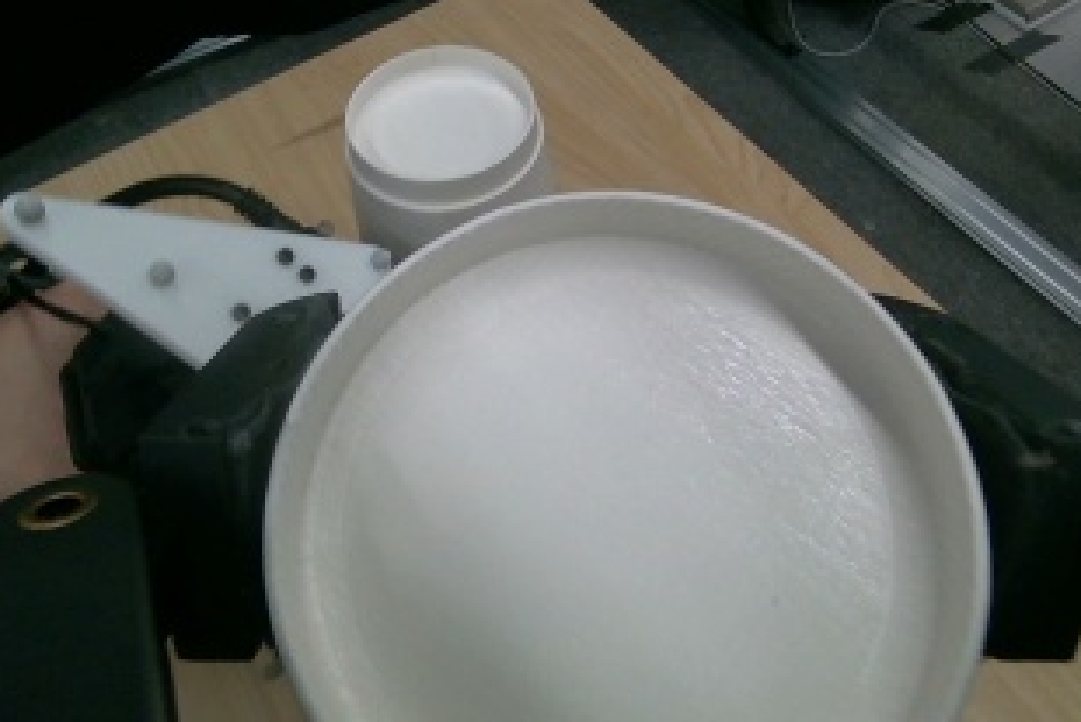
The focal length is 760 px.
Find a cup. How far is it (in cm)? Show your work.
Location: (444, 120)
Opposite edges: (353, 178), (534, 97)
Size in the image = √((534 − 353)² + (178 − 97)²) = 198 px
Physical size ≈ 6.4 cm
Distance from the camera = focal length × physical size / size in the image = 760 × 6.4 / 198 = 24.6 cm
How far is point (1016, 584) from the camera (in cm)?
7.1
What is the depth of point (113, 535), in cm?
6.1
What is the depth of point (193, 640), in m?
0.073
